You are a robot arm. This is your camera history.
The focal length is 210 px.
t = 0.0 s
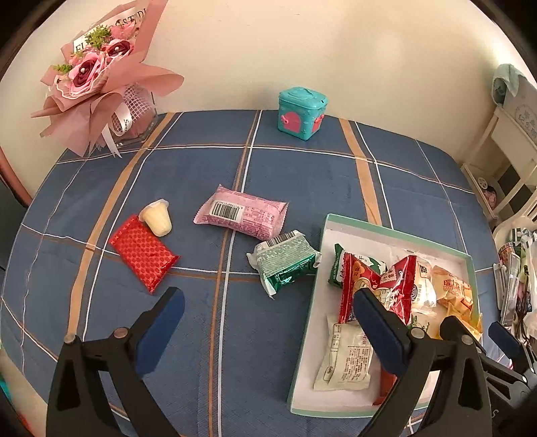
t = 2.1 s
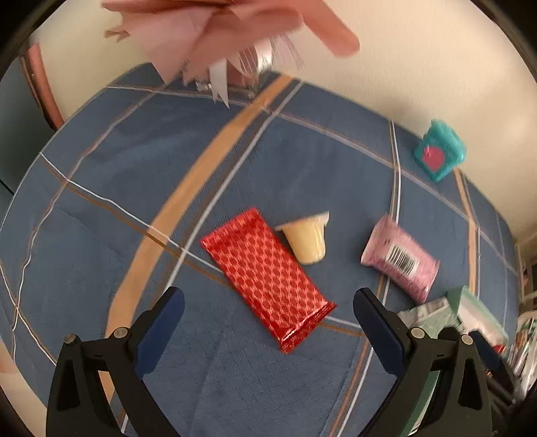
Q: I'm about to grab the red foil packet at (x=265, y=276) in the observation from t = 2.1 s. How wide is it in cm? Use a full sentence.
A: To fit around the red foil packet at (x=265, y=276) in the observation from t = 2.1 s, the fingers should spread 5.6cm.
